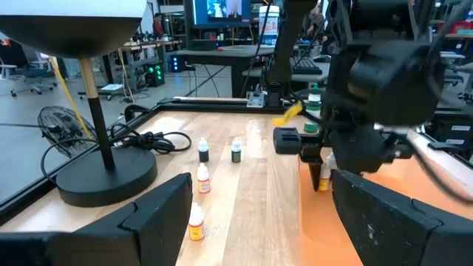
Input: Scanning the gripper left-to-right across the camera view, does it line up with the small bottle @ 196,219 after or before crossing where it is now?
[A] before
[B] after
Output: [A]
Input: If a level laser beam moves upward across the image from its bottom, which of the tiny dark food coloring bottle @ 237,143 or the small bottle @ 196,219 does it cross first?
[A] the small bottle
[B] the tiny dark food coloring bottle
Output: [A]
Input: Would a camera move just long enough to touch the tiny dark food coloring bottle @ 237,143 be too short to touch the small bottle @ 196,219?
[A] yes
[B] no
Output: [B]
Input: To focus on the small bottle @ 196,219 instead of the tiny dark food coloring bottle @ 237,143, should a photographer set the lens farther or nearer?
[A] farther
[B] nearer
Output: [B]
